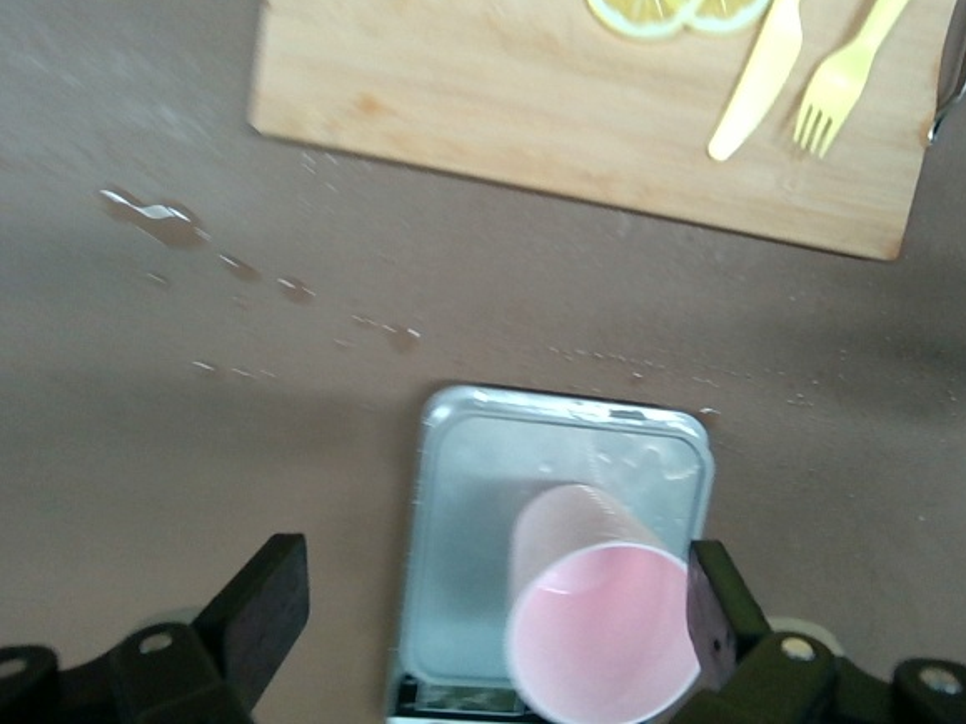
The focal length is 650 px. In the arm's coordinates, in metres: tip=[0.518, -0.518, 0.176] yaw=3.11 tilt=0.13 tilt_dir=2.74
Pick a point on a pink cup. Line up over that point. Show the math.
Pink cup: pixel (598, 649)
Spot straight below the gripper: (480, 423)
Error right in the picture ≈ 0.044 m
Error up in the picture ≈ -0.082 m
Picture right, in the arm's axes = (cos(yaw), sin(yaw)) = (cos(3.11), sin(3.11)) = (-1.000, 0.032)
Picture up, in the arm's axes = (-sin(yaw), cos(yaw)) = (-0.032, -1.000)
Move = error right · picture right + error up · picture up = 0.044 · (-1.000, 0.032) + (-0.082) · (-0.032, -1.000) = (-0.041, 0.083) m
Target = tip + move = (0.518, -0.518) + (-0.041, 0.083) = (0.477, -0.435) m
Distance to move = √((-0.041)² + 0.083²) = 0.093 m
Lined up to begin with (within 0.02 m)? 0.093 ≥ 0.02, so no
